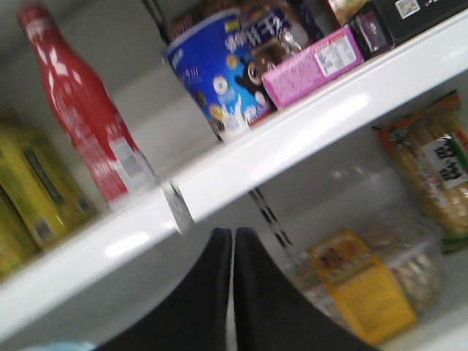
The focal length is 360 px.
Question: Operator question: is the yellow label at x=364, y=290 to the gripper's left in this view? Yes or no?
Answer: no

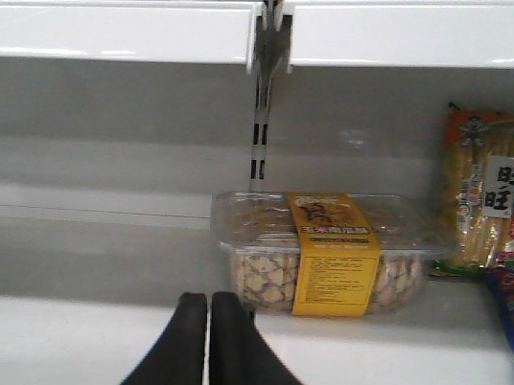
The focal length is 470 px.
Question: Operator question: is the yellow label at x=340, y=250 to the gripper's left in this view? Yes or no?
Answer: no

